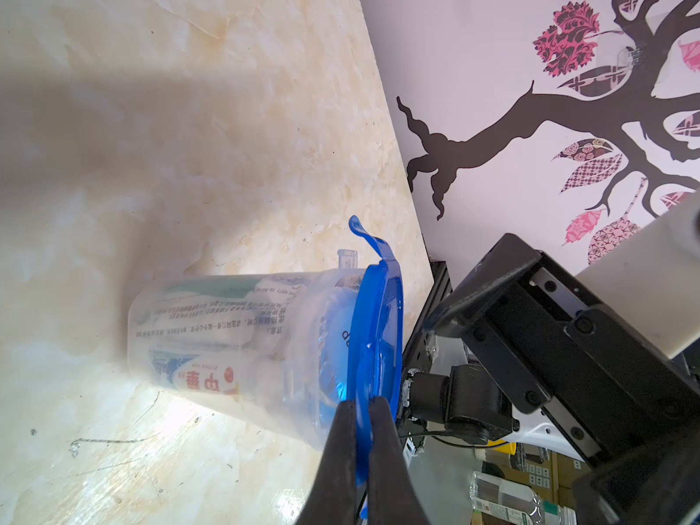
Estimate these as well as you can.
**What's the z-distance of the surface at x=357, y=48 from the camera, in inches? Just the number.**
17.6

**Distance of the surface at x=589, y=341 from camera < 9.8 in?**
yes

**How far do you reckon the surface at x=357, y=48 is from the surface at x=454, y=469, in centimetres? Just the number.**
79.7

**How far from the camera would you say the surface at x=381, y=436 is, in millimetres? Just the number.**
77

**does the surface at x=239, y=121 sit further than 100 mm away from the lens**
yes

